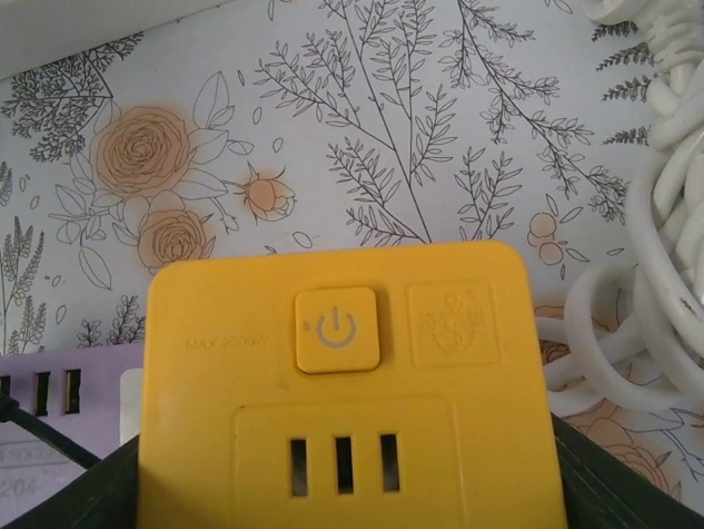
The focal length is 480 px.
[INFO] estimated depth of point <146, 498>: 66 millimeters.
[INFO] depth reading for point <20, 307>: 176 millimeters.
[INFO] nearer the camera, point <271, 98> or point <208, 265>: Point <208, 265>.
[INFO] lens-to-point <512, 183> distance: 172 millimeters.
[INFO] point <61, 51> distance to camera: 197 millimeters.
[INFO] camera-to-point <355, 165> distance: 179 millimeters.
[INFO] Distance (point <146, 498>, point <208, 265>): 34 millimeters.
